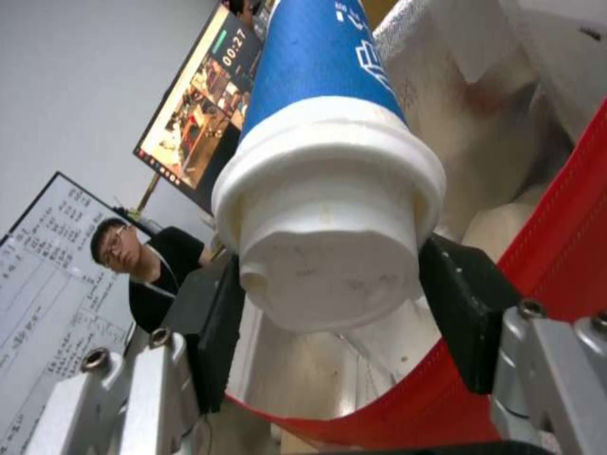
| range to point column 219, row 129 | 123.5 centimetres |
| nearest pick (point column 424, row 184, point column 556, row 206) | point column 424, row 184 |
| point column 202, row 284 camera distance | 11.0 centimetres |
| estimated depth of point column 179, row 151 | 116.9 centimetres |
